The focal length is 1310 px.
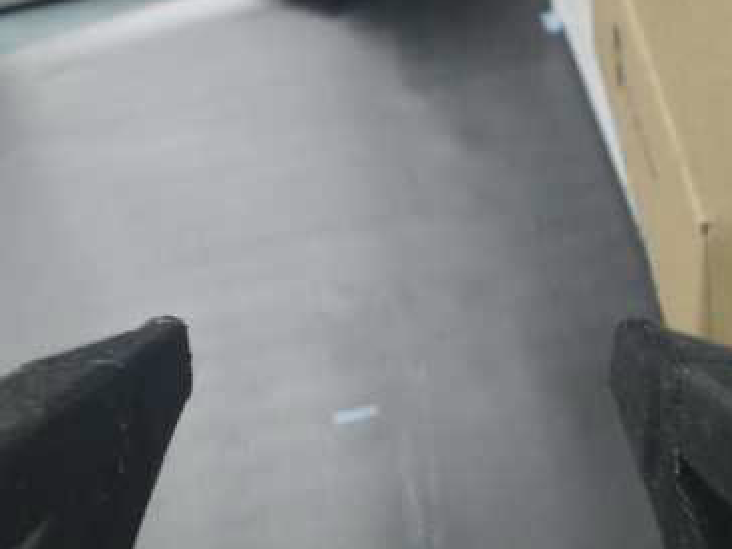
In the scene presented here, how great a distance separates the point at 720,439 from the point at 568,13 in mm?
587

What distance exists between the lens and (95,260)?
63.1cm

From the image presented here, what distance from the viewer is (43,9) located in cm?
86.9

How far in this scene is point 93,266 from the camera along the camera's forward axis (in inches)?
24.70

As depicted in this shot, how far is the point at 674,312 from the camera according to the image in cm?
41.3

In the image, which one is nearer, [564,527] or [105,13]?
[564,527]

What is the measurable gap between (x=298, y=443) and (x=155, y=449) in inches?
14.14

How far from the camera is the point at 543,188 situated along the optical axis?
58.9cm

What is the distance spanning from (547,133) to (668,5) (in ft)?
0.625

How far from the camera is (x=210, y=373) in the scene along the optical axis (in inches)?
21.52

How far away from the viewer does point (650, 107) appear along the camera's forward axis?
40.8 cm

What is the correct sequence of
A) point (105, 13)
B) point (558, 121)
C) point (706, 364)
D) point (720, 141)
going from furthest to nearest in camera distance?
point (105, 13), point (558, 121), point (720, 141), point (706, 364)

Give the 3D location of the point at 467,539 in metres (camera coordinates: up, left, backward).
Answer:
(-0.091, -0.035, -0.447)

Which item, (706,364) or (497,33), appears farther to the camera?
(497,33)

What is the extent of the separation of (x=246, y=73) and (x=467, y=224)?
21.1 cm

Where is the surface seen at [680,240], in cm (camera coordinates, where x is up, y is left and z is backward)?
(1.0, -9.2, -38.3)

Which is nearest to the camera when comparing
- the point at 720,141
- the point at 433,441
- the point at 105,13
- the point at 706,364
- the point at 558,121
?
the point at 706,364

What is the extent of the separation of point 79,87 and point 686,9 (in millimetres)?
441

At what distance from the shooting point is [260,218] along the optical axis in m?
0.624

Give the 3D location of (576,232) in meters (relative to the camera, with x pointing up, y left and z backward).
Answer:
(0.018, -0.090, -0.559)

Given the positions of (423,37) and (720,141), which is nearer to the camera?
(720,141)

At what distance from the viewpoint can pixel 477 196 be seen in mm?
595

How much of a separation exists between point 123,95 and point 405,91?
0.175m
